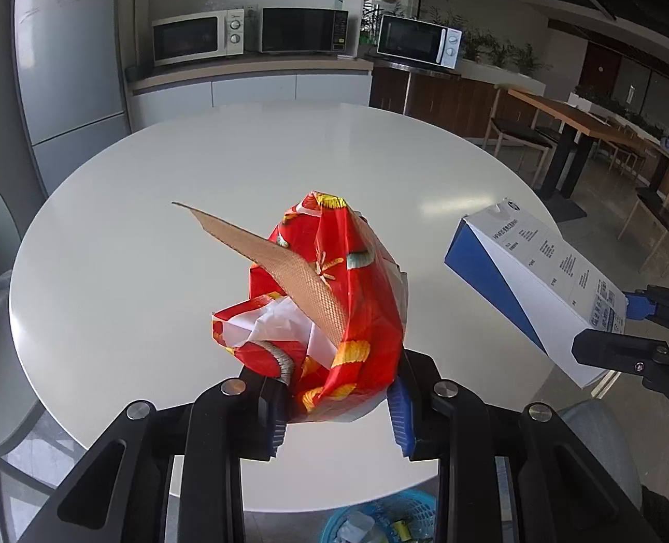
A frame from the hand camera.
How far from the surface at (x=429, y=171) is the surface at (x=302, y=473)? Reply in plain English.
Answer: They're about 41.7 cm apart.
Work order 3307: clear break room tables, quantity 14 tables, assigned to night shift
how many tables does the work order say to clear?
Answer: The work order says to clear 14 tables.
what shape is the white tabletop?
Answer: The white tabletop is round.
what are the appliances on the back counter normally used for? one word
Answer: Heating
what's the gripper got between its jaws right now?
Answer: a crumpled, colourful plastic wrapper
